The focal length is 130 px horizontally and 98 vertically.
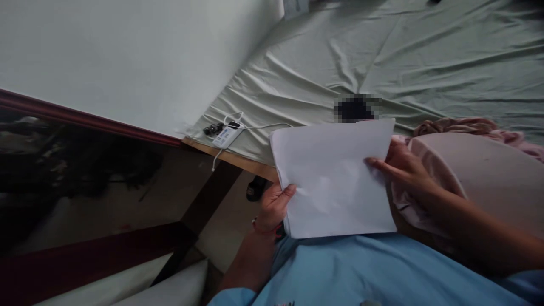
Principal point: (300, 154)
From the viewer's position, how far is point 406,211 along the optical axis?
0.896ft

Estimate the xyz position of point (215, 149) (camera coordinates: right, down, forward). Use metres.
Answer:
(-0.361, -0.030, 0.564)

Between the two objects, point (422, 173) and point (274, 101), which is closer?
point (422, 173)

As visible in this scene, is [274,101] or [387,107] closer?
[387,107]

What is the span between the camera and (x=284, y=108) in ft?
1.652

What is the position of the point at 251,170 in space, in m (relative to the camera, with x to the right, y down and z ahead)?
(-0.169, 0.068, 0.458)

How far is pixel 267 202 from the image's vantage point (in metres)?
0.243

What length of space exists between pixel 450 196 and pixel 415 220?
9.6cm

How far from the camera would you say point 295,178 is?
0.264 m

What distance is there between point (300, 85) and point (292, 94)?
2.57 inches

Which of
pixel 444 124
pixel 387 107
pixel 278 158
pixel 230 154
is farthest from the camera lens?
pixel 230 154

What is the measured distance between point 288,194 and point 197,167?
4.985 feet

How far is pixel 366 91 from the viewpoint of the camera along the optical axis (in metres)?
0.421

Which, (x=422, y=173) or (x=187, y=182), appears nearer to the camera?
(x=422, y=173)

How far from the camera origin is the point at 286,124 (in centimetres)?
47.8

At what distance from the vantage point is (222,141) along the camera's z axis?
0.524 m

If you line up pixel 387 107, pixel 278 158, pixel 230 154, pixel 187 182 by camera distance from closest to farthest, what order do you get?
pixel 278 158
pixel 387 107
pixel 230 154
pixel 187 182

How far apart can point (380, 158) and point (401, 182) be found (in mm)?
64

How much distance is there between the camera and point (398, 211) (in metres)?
0.285

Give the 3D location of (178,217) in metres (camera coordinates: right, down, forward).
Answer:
(-1.187, 0.805, 1.298)

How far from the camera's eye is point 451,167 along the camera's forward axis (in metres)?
0.252

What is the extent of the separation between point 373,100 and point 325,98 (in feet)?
0.497

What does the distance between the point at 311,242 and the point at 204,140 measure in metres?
0.658
